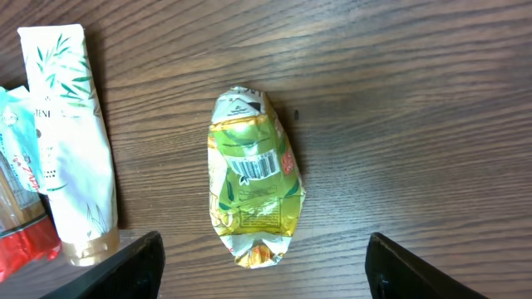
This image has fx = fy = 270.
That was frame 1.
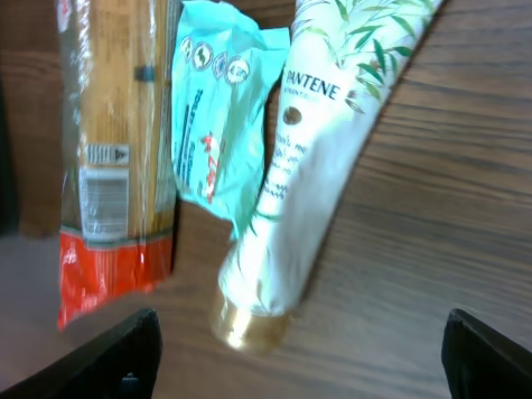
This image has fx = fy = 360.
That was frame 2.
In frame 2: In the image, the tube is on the right.
